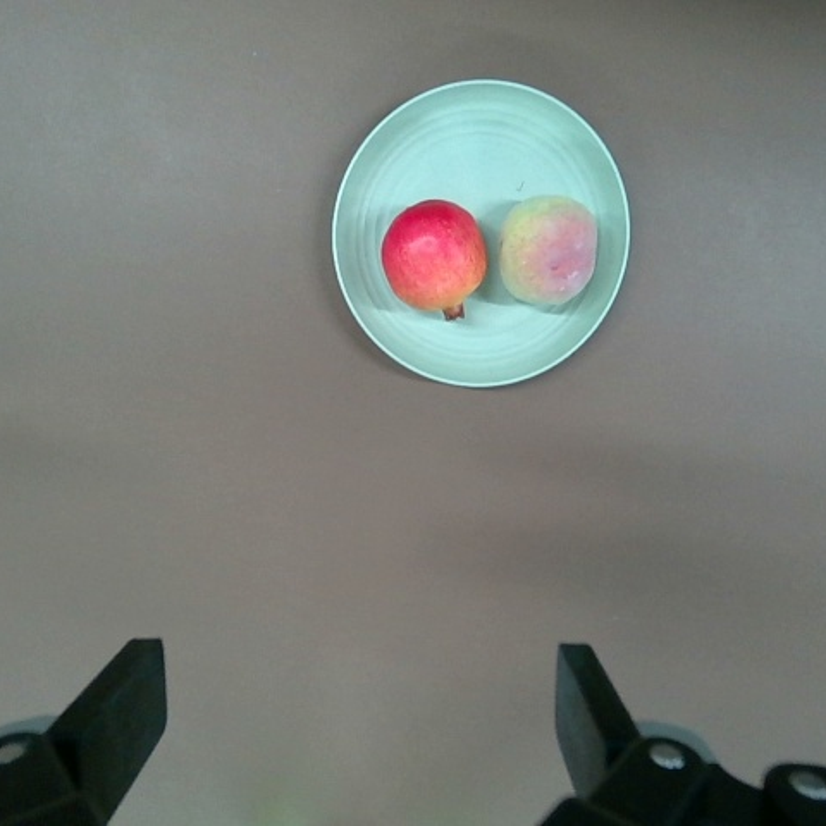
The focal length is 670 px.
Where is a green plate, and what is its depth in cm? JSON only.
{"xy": [480, 145], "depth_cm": 50.8}
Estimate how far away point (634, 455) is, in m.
0.57
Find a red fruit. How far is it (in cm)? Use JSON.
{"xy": [434, 248], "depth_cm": 45.4}
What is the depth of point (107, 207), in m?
0.52
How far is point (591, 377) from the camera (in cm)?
55.2
